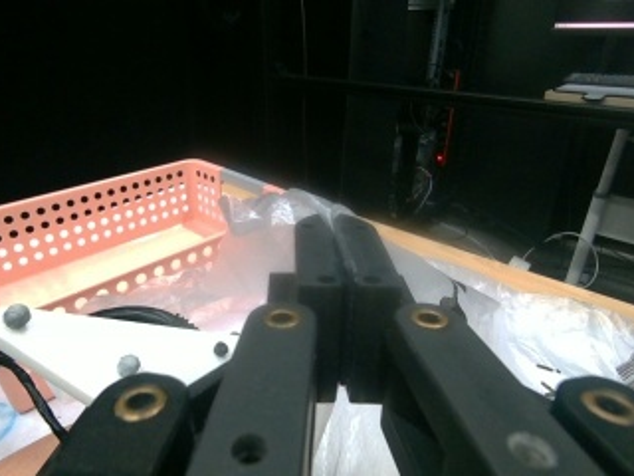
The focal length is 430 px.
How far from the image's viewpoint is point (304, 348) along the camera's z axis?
6.4cm

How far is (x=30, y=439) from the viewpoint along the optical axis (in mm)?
271

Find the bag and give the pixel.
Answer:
(522, 336)

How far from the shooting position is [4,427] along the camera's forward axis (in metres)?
0.278

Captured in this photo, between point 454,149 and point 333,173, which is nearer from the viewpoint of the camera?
point 333,173

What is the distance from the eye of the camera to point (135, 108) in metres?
1.266

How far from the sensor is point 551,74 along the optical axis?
1771 mm

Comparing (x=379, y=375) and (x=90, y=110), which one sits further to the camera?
(x=90, y=110)

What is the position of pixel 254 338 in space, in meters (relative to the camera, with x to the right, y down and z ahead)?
(-0.010, 0.015, 0.065)

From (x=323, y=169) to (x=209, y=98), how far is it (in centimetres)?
47.3

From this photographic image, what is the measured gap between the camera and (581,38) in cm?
166.8

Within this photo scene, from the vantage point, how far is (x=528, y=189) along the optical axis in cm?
179.2

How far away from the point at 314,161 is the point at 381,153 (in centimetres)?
26.1

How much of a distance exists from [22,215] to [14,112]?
78.3cm

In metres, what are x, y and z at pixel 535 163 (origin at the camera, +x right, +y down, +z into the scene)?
(0.868, -0.295, 1.748)

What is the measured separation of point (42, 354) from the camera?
96 millimetres

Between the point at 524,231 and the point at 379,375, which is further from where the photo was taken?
the point at 524,231

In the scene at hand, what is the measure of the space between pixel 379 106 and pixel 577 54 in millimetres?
828
